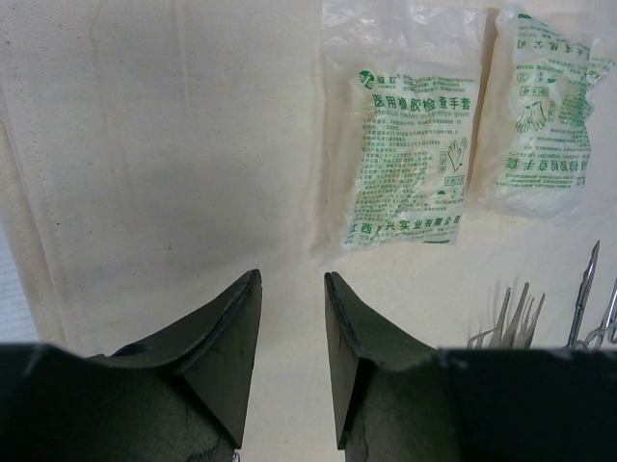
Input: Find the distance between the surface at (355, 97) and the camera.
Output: Around 167 mm.
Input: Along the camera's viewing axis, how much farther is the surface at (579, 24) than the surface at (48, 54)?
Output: Around 107 mm.
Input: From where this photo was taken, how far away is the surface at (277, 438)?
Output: Around 230 mm.
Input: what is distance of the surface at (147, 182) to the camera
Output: Around 152 mm.
